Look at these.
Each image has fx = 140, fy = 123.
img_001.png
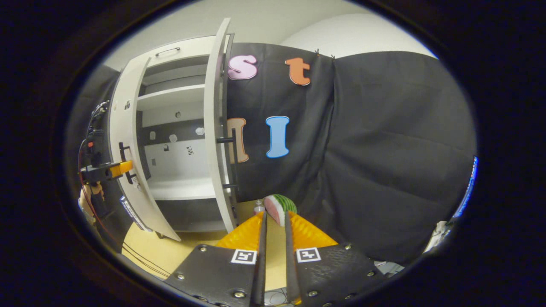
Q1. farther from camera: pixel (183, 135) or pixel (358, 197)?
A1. Pixel (358, 197)

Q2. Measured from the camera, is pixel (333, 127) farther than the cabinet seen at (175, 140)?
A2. Yes

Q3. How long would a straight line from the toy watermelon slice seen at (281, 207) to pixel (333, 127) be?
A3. 50.6 cm

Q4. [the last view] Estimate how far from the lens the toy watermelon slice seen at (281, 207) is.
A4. 51.5 cm

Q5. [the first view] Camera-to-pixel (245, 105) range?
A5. 54.5 cm

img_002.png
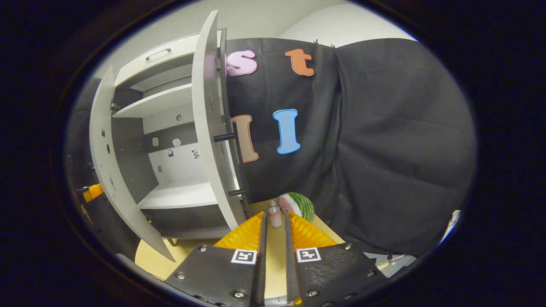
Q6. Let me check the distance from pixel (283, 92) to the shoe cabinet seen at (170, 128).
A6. 48.0 cm

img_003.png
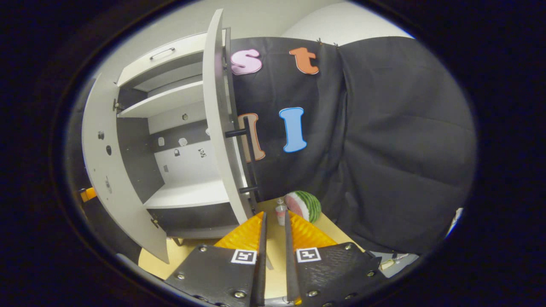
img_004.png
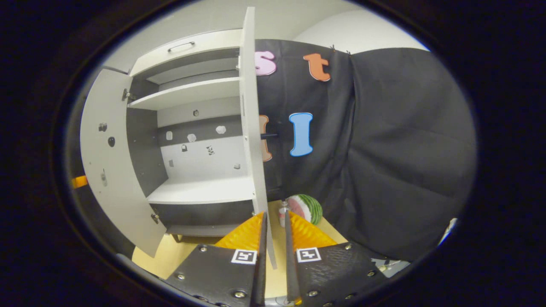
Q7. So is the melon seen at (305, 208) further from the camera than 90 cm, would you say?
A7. No

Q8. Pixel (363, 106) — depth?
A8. 52.0 cm

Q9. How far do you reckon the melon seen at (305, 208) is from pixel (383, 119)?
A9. 54.1 cm

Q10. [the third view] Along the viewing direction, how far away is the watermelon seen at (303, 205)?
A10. 48.2 cm

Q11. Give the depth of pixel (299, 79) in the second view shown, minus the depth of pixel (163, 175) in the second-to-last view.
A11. 10.2 cm

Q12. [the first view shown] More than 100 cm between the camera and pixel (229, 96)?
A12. No

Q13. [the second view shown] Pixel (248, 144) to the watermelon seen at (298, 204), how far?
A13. 34.0 cm

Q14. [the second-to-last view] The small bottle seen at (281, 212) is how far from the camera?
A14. 48.2 cm

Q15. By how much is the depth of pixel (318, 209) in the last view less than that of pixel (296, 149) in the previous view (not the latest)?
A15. 11.2 cm

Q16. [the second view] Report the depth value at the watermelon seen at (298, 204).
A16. 49.5 cm

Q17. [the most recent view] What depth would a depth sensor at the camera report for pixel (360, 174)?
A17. 60.1 cm

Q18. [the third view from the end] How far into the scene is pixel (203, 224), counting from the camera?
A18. 39.1 cm

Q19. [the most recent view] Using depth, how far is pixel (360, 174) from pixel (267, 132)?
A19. 52.3 cm

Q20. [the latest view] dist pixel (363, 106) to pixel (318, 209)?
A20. 57.5 cm

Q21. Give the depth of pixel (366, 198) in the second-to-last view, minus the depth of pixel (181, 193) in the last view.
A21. 26.2 cm

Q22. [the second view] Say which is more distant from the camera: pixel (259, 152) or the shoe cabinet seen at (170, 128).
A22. Pixel (259, 152)

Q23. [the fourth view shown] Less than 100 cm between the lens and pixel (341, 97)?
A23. Yes

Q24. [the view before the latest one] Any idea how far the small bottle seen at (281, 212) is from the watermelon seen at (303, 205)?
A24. 9.1 cm

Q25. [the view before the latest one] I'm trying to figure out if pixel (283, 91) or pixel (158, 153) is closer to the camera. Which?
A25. Pixel (158, 153)

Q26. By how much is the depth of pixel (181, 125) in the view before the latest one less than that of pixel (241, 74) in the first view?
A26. 9.4 cm

